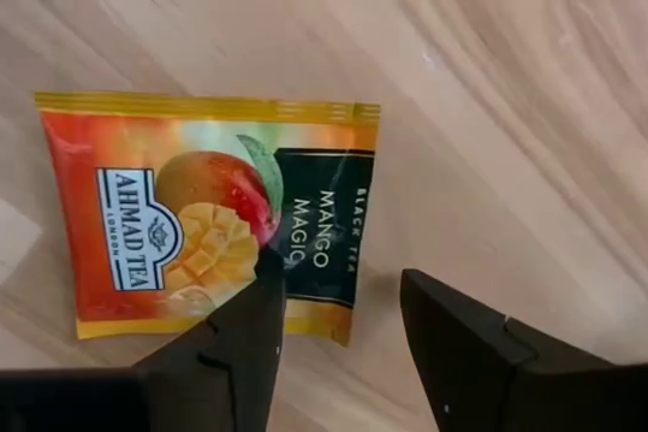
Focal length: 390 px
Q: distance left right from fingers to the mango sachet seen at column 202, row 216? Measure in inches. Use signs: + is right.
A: -1.5
